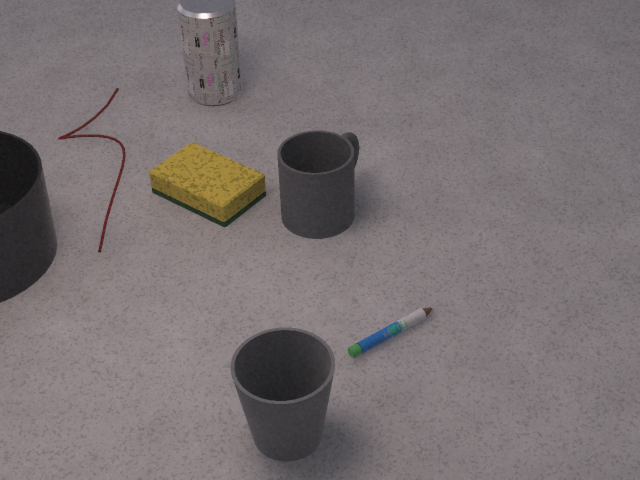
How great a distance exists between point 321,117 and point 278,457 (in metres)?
0.503

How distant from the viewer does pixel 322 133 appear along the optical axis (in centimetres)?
108.1

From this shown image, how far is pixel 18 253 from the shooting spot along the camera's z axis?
1.001m

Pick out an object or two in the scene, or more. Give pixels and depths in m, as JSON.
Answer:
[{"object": "pen", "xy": [388, 332], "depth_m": 0.958}, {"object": "can", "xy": [210, 50], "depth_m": 1.218}]

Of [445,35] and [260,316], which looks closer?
[260,316]

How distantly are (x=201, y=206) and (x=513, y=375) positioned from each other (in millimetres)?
369

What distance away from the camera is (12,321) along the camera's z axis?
39.19 inches

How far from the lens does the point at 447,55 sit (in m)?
1.348

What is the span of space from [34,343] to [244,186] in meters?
0.267

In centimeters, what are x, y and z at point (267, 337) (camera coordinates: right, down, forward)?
(-4.2, 7.8, 86.0)

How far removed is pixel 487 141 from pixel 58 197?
47.5 cm

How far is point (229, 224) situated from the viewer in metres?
1.096

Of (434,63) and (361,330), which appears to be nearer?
(361,330)

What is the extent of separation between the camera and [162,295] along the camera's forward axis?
3.338 feet

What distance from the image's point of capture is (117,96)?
129.4 cm

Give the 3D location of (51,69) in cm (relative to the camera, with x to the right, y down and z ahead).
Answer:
(-33.8, -21.5, 134.7)

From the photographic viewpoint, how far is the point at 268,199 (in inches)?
44.42

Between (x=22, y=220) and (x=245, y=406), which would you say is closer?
(x=245, y=406)
